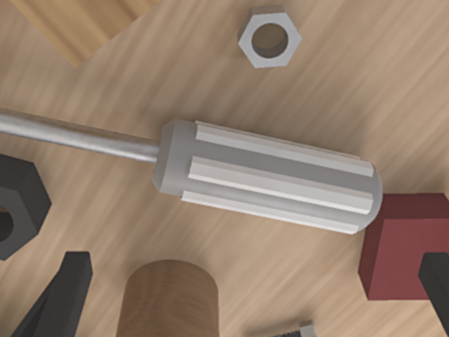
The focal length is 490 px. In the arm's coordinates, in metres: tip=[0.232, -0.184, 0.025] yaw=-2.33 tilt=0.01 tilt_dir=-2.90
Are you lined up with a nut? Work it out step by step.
Nut: at (275, 52)
Where the gripper would land: (246, 185)
Gap right in the image ≈ 0.008 m
Gap up in the image ≈ 0.034 m
Image right, in the arm's axes = (cos(yaw), sin(yaw)) = (cos(-2.33), sin(-2.33)) = (-0.688, -0.725)
Image up, in the arm's axes = (-sin(yaw), cos(yaw)) = (0.725, -0.688)
Move = gap right · image right + gap up · image up = 0.008 · (-0.688, -0.725) + 0.034 · (0.725, -0.688) = (0.019, -0.029) m
Goal = tip + move = (0.232, -0.184) + (0.019, -0.029) = (0.251, -0.213) m
Distance to move = √(0.019² + (-0.029)²) = 0.035 m
Lined up (within 0.02 m)? 0.035 ≥ 0.02, so no
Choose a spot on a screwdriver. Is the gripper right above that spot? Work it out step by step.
Screwdriver: at (200, 162)
Where the gripper would land: (246, 185)
Gap right in the image ≈ -0.015 m
Gap up in the image ≈ 0.007 m
Image right, in the arm's axes = (cos(yaw), sin(yaw)) = (cos(-2.33), sin(-2.33)) = (-0.688, -0.725)
Image up, in the arm's axes = (-sin(yaw), cos(yaw)) = (0.725, -0.688)
Move = gap right · image right + gap up · image up = -0.015 · (-0.688, -0.725) + 0.007 · (0.725, -0.688) = (0.015, 0.006) m
Goal = tip + move = (0.232, -0.184) + (0.015, 0.006) = (0.247, -0.178) m
Distance to move = √(0.015² + 0.006²) = 0.016 m
Lined up (within 0.02 m)? 0.016 < 0.02, so yes
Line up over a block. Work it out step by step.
Block: at (404, 244)
Where the gripper would land: (246, 185)
Gap right in the image ≈ 0.056 m
Gap up in the image ≈ -0.033 m
Image right, in the arm's axes = (cos(yaw), sin(yaw)) = (cos(-2.33), sin(-2.33)) = (-0.688, -0.725)
Image up, in the arm's axes = (-sin(yaw), cos(yaw)) = (0.725, -0.688)
Move = gap right · image right + gap up · image up = 0.056 · (-0.688, -0.725) + (-0.033) · (0.725, -0.688) = (-0.062, -0.018) m
Goal = tip + move = (0.232, -0.184) + (-0.062, -0.018) = (0.170, -0.202) m
Distance to move = √((-0.062)² + (-0.018)²) = 0.065 m
Already lined up (within 0.02 m)? 0.065 ≥ 0.02, so no
